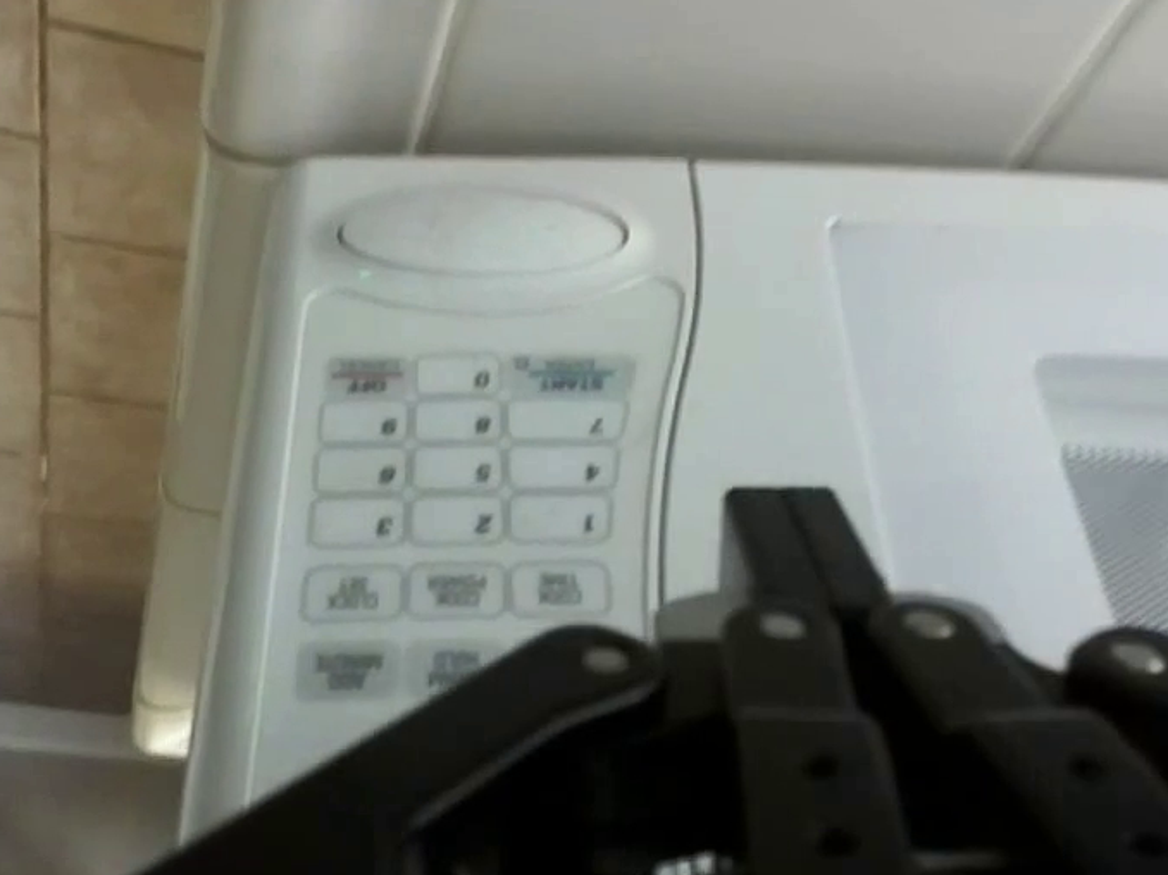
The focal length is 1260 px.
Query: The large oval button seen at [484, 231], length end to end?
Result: ~6.5 cm
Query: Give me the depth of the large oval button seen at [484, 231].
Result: ~28.2 cm
